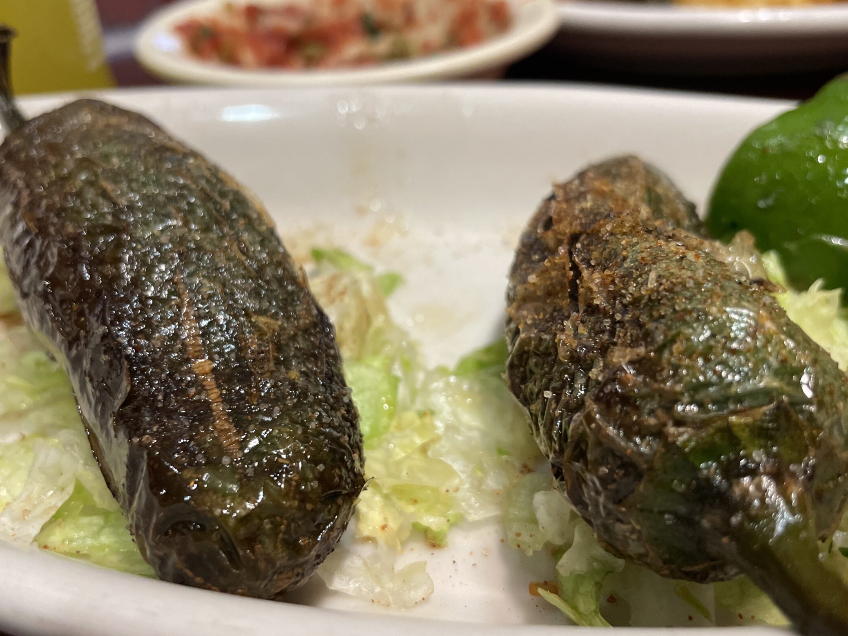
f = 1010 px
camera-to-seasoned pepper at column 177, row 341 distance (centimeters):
13.2
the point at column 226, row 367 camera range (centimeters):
13.0
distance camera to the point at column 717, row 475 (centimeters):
11.3
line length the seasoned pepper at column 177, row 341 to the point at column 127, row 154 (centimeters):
3.7
